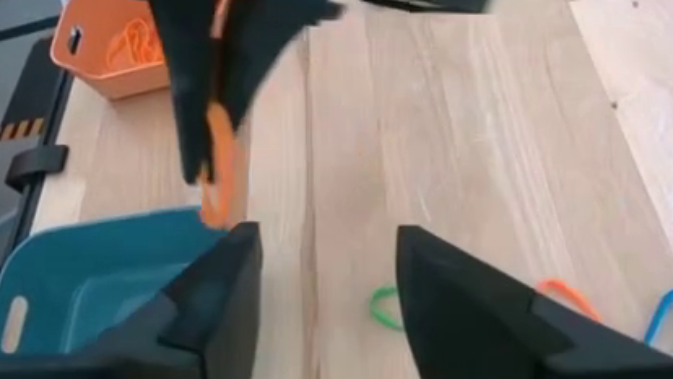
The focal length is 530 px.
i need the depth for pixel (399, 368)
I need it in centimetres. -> Approximately 28.9 centimetres.
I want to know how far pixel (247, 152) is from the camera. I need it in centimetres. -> Maybe 38.0 centimetres.
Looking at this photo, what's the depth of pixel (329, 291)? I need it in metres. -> Looks like 0.317 metres.
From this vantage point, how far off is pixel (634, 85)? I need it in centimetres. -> It's about 33.5 centimetres away.
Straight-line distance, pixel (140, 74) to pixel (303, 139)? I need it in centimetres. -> Roughly 14.7 centimetres in a straight line.
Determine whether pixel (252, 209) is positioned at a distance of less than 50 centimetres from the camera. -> yes
